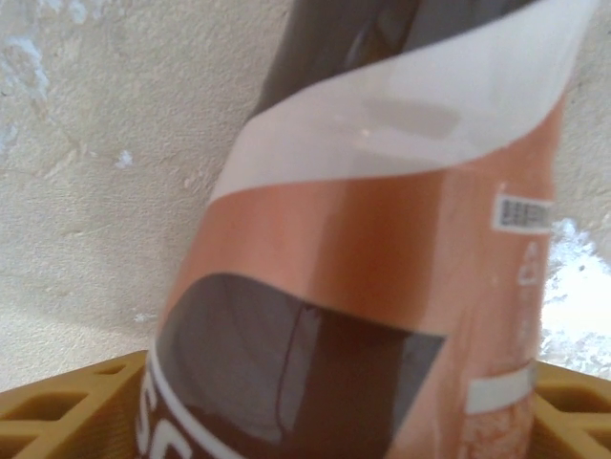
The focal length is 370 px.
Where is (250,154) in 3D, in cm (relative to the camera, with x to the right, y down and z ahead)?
(-0.9, -1.3, 6.8)

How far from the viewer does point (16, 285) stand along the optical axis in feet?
0.34

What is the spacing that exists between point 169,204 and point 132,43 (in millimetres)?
34

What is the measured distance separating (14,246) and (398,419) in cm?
10.3

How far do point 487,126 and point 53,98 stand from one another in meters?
0.09

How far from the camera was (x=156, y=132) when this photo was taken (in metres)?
0.08

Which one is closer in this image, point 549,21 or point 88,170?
point 549,21

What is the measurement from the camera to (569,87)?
67 mm

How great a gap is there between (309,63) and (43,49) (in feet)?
0.19

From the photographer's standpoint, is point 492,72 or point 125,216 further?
point 125,216

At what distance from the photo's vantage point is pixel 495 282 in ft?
0.20

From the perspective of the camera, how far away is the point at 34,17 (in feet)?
0.24

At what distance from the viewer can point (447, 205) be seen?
0.186 feet

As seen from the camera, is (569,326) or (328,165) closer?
(328,165)

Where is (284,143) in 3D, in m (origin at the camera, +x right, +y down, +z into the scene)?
(-0.003, -0.014, 0.063)

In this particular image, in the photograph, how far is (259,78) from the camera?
7.4cm

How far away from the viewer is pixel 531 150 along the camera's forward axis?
6.8 centimetres
